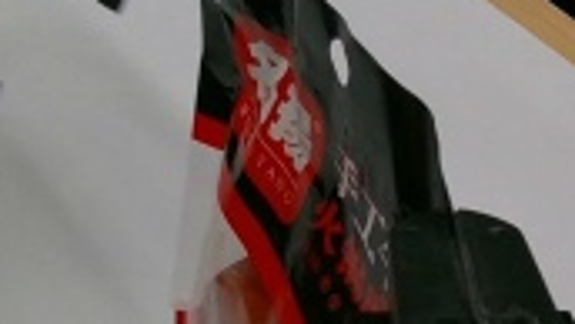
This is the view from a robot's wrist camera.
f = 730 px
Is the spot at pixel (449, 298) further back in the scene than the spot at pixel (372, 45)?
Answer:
no
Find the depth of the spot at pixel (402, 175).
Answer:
11.1 centimeters
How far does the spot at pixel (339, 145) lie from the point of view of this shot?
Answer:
12.3 centimeters
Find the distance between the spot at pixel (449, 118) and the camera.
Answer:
41.2 centimeters
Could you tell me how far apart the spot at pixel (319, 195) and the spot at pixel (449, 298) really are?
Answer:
5.2 centimeters
